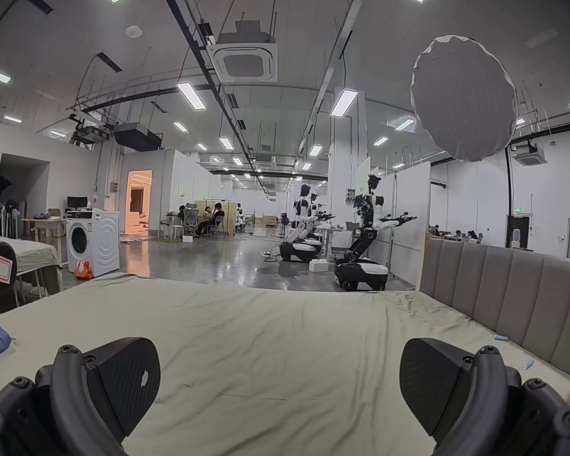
Can you tell how far the point at (387, 181) is from the camera, in metres? A rough figure will do.
=> Roughly 3.8 m.
How do the point at (227, 262) and the point at (381, 107) compare, which is closer to the camera?
=> The point at (227, 262), I think.
depth from camera for the point at (199, 286)
Measure in metres. A rough figure will do.
=> It's 1.1 m away.
Estimate how far from the lens the point at (360, 249) is. Measure in metres. A rough figure will do.
=> Depth: 2.8 m.
Guess how far the point at (194, 131) is from the lens. Measure in metres. A rough figure will do.
=> The point at (194, 131) sits about 8.4 m away.
The point at (294, 94) closer than 12 m to the lens?
=> yes
